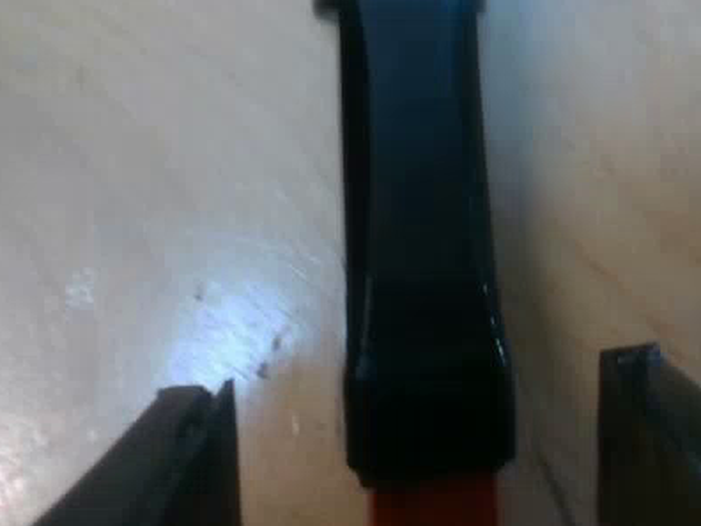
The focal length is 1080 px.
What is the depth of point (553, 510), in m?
0.184
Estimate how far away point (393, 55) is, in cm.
15.3
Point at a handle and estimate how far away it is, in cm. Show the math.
Pixel: (418, 218)
Opposite edges: (347, 235), (489, 229)
Apparent span = √((489 − 347)² + (235 − 229)²) = 142 px
Actual span ≈ 2.1 cm
Distance = focal length × actual span / apparent span = 1080 × 2.1 / 142 = 16.0 cm
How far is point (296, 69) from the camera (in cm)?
18.8
